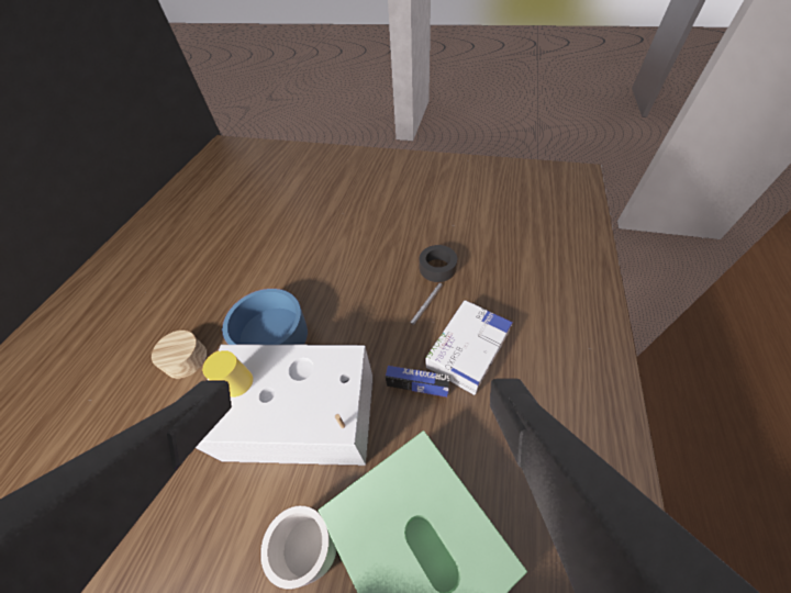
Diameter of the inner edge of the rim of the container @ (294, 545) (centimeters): 4.0
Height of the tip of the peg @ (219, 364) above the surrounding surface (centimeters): 3.6
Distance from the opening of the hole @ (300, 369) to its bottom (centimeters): 0.6
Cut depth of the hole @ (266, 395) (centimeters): 0.8
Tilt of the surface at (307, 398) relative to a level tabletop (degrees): 0
